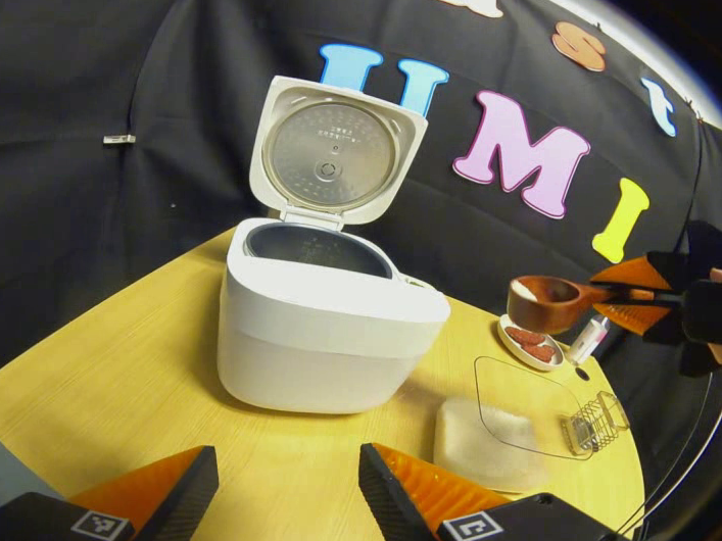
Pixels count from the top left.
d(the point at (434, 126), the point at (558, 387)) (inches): 30.2
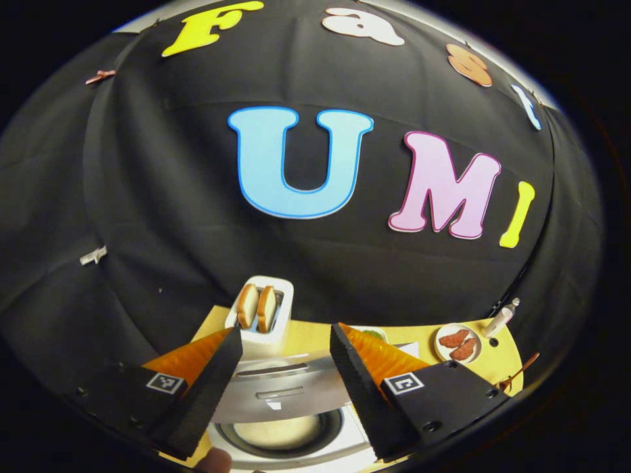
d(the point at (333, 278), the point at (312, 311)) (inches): 5.9
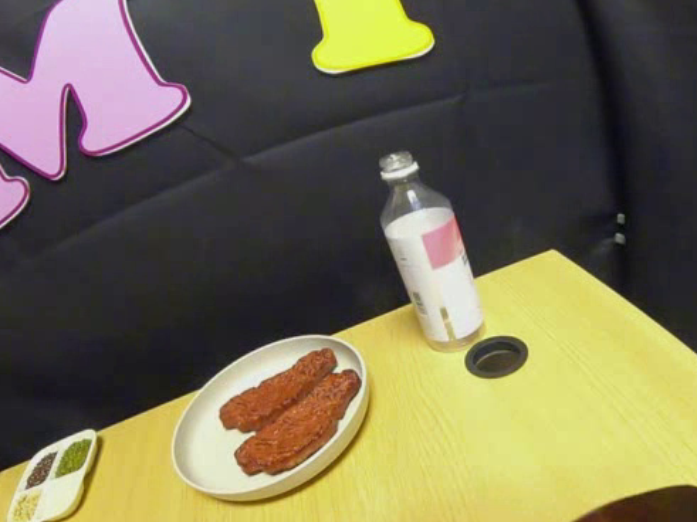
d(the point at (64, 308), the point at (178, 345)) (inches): 7.0
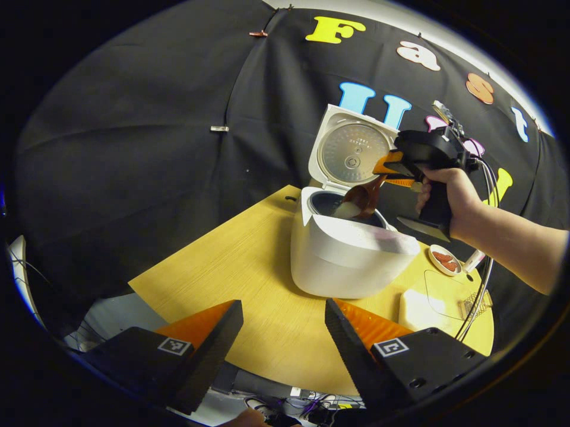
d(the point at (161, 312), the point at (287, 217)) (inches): 18.9
